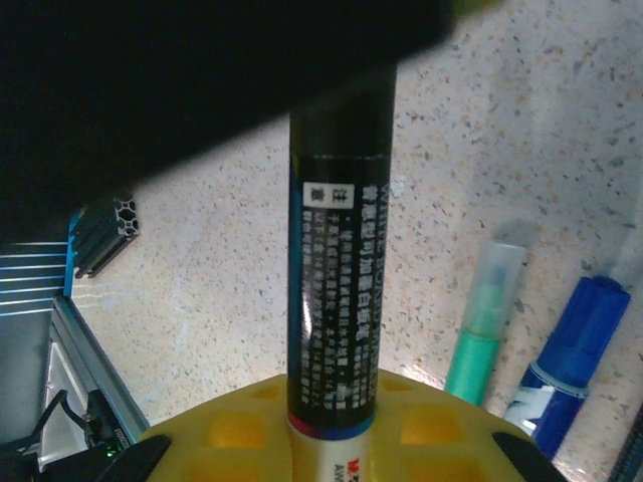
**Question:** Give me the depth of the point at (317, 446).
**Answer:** About 0.065 m.

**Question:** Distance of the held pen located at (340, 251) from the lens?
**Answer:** About 0.058 m.

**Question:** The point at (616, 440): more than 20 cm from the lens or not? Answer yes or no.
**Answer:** No.

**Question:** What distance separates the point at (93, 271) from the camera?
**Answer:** About 0.462 m.

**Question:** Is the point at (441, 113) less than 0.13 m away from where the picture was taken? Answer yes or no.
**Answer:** No.

